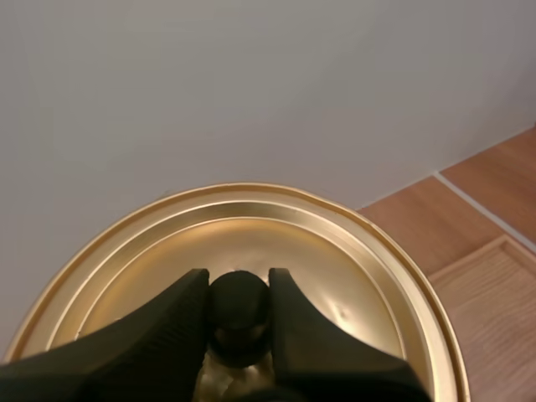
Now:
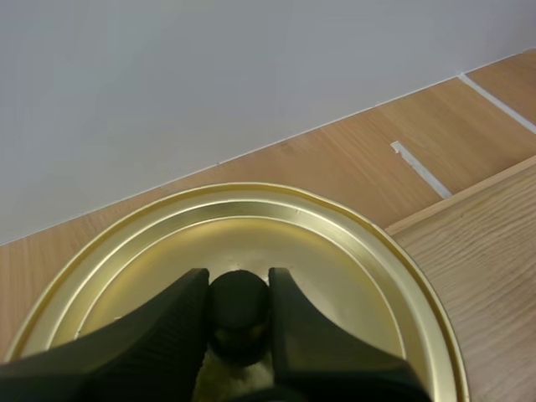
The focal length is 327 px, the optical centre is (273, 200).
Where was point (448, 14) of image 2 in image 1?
[410, 145]
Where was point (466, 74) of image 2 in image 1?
[440, 172]
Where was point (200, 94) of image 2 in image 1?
hidden
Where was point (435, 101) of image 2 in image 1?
[414, 197]
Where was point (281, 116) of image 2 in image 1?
hidden
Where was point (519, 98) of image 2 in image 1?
[482, 191]
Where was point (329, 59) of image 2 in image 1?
[324, 186]
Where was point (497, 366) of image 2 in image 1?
out of view
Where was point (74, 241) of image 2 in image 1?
hidden
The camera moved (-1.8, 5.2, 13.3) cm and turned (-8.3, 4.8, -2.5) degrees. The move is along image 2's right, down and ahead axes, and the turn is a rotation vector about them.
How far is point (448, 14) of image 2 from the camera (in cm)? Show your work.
Same point in image 1: (410, 145)
Lens distortion: small
Corrected for the turn = (410, 145) rotated by (8.3, -4.8, 2.5) degrees = (386, 103)
Shift in y = 103 - 14 = 89 px
Pixels from centre = 103 - 200 = -97 px
Depth = (focal length * move down - pixels from centre * move ahead) / shift = (327 * 5.2 - (-97) * 13.3) / 89 = (1700.4 - (-1290.1)) / 89 = 2990.5 / 89 = 33.6 cm
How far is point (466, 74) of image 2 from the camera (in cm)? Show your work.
Same point in image 1: (440, 172)
Lens distortion: small
Corrected for the turn = (440, 172) rotated by (8.3, -4.8, 2.5) degrees = (412, 132)
Shift in y = 132 - 74 = 58 px
Pixels from centre = 132 - 200 = -68 px
Depth = (focal length * move down - pixels from centre * move ahead) / shift = (327 * 5.2 - (-68) * 13.3) / 58 = (1700.4 - (-904.4)) / 58 = 2604.8 / 58 = 44.9 cm
